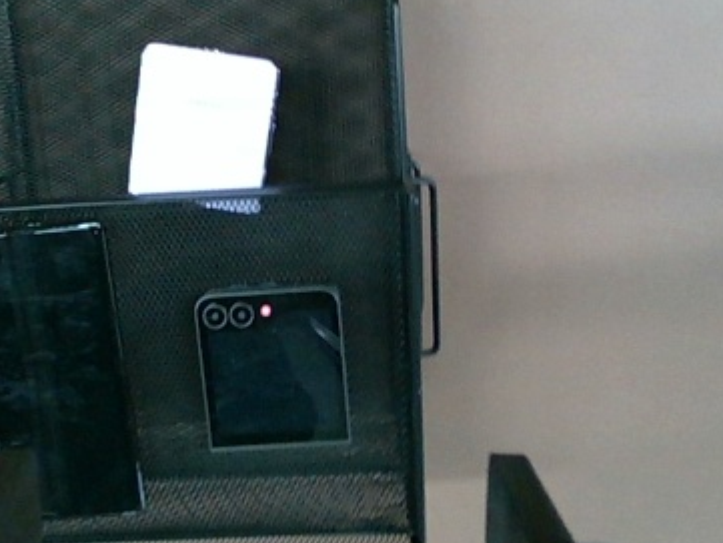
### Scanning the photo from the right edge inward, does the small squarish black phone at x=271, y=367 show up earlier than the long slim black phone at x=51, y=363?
yes

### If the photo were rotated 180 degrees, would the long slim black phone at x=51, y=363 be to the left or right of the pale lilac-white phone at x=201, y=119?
right

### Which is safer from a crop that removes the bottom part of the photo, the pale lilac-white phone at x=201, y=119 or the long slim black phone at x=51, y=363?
the pale lilac-white phone

